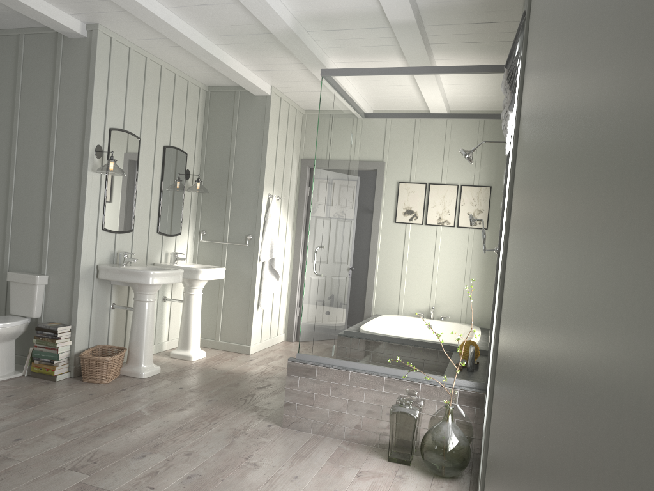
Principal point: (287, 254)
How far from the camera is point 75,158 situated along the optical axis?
176 inches

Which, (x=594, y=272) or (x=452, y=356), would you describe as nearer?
(x=594, y=272)

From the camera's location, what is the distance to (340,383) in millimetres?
3588

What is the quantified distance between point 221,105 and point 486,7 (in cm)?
315

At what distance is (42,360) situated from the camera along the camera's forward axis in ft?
14.3

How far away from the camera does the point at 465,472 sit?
10.6 ft

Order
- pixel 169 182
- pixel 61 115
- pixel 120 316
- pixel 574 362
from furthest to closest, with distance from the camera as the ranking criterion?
pixel 169 182, pixel 120 316, pixel 61 115, pixel 574 362

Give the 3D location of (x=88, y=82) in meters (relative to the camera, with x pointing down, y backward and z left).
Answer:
(-1.35, -4.43, 1.56)

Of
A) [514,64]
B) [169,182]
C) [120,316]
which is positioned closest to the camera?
[514,64]

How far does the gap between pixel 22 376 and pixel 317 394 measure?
7.83 feet

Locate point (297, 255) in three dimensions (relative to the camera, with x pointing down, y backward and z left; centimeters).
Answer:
(1, -676, -12)

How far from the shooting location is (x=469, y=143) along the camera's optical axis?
3.36 metres

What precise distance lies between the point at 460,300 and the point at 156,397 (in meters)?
2.28

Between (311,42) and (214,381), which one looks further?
(214,381)

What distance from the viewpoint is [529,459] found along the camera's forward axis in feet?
1.39

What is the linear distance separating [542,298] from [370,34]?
160 inches

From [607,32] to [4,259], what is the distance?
16.8ft

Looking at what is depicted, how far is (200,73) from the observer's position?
5.53m

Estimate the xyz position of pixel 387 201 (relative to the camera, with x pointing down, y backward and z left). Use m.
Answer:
(-0.33, -3.53, -0.62)

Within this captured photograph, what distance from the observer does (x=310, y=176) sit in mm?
6786

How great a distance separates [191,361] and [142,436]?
6.59 feet

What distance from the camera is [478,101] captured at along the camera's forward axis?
11.0 ft

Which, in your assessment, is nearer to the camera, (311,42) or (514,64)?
(514,64)
